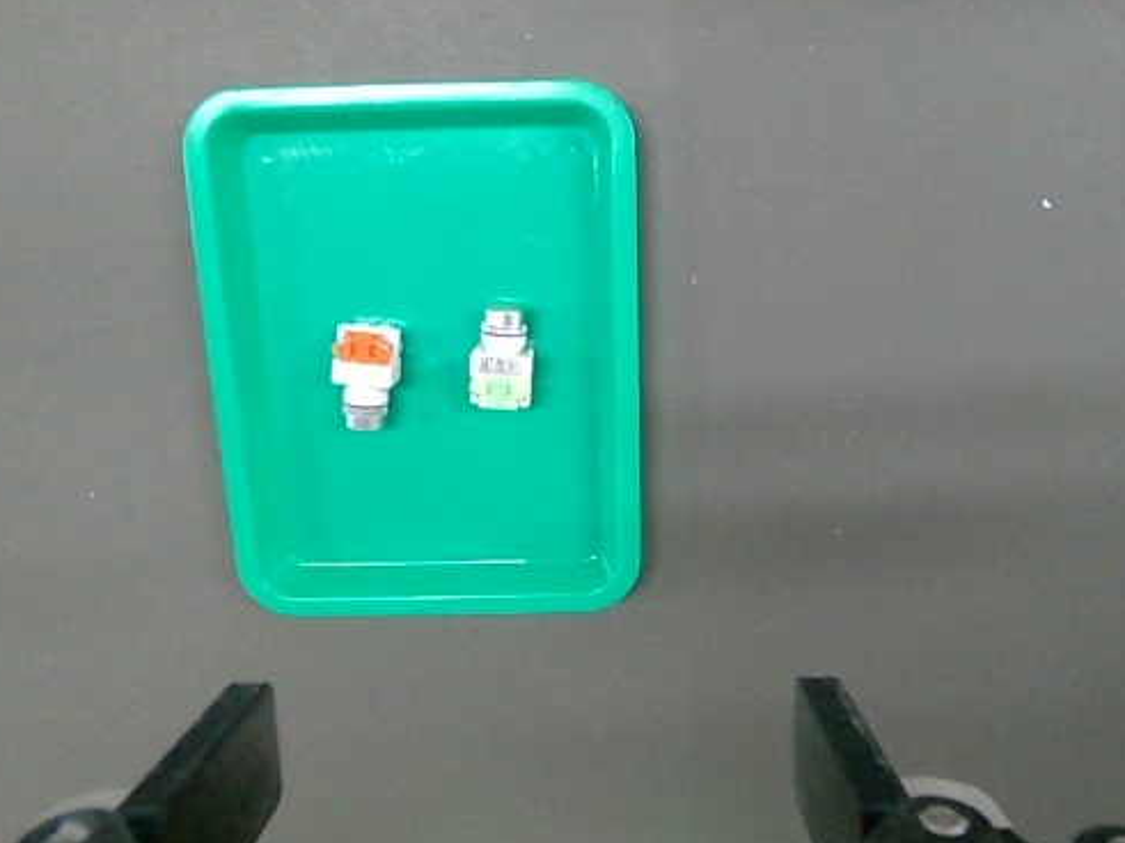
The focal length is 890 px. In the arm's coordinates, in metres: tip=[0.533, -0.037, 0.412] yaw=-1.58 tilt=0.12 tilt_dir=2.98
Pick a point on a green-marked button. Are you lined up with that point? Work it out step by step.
Green-marked button: at (502, 363)
Going straight down, the gripper lands at: (591, 366)
Error right in the picture ≈ -0.053 m
Error up in the picture ≈ 0.009 m
Picture right, in the arm's axes = (cos(yaw), sin(yaw)) = (cos(-1.58), sin(-1.58)) = (-0.009, -1.000)
Picture up, in the arm's axes = (-sin(yaw), cos(yaw)) = (1.000, -0.009)
Move = error right × picture right + error up × picture up = -0.053 × (-0.009, -1.000) + 0.009 × (1.000, -0.009) = (0.009, 0.053) m
Goal = tip + move = (0.533, -0.037) + (0.009, 0.053) = (0.542, 0.016) m
Distance to move = √(0.009² + 0.053²) = 0.054 m
Lined up (within 0.02 m)? 0.054 ≥ 0.02, so no
